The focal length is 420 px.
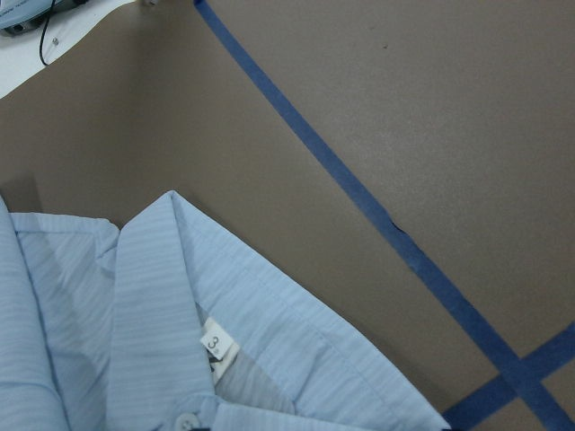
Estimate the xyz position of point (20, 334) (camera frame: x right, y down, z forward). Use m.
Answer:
(-0.157, 0.070, 0.242)

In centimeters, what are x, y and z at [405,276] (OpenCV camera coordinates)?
(5.5, 2.9, 19.6)

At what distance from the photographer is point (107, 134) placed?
0.310 metres

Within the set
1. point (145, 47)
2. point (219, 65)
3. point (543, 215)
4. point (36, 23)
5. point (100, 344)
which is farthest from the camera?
point (36, 23)

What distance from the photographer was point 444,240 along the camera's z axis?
0.649 ft

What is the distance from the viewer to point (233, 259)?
0.229 m

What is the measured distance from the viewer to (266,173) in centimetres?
24.9

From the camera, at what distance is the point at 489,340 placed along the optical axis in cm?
17.2

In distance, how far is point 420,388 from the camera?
172 mm

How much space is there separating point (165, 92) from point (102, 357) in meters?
0.189

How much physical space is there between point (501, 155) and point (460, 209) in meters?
0.036

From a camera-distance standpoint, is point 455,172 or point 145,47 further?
point 145,47

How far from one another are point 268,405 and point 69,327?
0.133 m

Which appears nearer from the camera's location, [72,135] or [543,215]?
[543,215]

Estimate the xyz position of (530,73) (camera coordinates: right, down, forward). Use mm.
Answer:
(131, -76, 224)

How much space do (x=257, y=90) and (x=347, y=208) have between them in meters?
0.114

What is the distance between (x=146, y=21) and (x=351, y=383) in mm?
334

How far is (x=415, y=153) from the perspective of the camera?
0.224 metres

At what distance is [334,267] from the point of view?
20.9 cm

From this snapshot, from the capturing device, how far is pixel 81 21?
0.608m

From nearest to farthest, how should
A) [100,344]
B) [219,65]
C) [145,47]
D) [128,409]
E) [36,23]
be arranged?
[128,409]
[100,344]
[219,65]
[145,47]
[36,23]

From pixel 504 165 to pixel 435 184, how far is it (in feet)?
0.110
